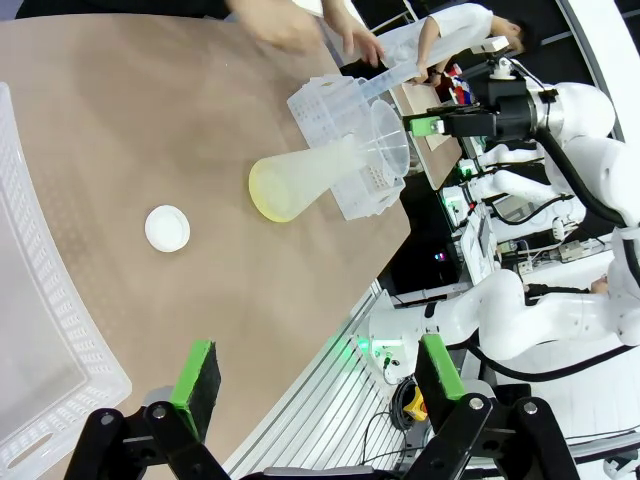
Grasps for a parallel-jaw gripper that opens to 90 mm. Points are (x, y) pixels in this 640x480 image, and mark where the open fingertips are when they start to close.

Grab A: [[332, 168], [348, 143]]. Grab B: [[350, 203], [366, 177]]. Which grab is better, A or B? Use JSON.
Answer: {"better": "A", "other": "misses"}

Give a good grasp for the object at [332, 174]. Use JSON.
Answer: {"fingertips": [[335, 131], [342, 182]]}

